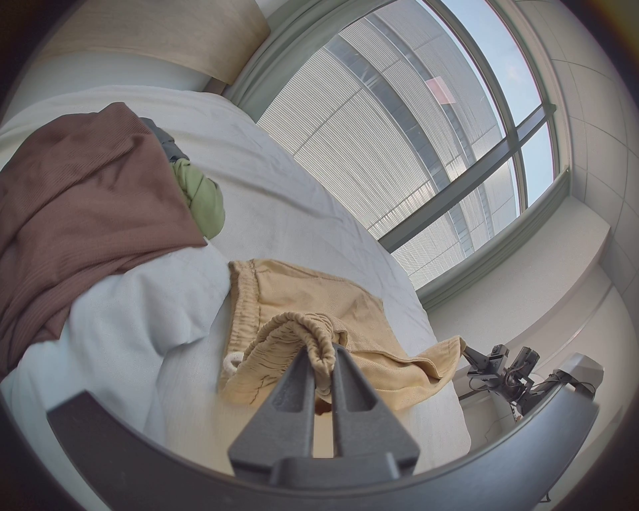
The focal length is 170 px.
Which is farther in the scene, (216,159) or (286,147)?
(286,147)

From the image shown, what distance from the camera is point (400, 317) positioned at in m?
0.617

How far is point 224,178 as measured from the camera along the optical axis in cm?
30.7

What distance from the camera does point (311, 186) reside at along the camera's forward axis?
767mm

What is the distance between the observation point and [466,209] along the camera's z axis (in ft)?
3.962

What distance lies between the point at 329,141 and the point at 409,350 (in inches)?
46.20

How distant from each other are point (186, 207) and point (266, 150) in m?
0.591

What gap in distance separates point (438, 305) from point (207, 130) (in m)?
2.321

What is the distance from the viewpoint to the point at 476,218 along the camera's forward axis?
1.251m

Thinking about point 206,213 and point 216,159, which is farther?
point 216,159

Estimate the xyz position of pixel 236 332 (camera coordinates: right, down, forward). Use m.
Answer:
(-0.084, 0.077, 0.156)

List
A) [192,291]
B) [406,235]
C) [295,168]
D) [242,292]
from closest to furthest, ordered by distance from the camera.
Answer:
1. [192,291]
2. [242,292]
3. [295,168]
4. [406,235]

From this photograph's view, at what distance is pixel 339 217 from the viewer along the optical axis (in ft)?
2.534

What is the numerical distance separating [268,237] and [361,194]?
1054 millimetres

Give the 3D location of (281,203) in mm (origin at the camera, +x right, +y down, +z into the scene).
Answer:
(-97, -138, 430)

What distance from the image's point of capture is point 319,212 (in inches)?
23.67

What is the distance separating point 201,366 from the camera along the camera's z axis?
4.95 inches

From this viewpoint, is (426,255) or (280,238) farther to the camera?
(426,255)

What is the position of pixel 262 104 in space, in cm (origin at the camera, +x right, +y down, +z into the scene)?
(-32.0, -85.1, 74.6)

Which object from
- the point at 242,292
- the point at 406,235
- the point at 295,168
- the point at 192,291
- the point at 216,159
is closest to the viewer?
the point at 192,291

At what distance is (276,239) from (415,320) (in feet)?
2.720

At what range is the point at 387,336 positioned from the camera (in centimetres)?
42.4

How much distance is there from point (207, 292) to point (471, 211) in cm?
187.5
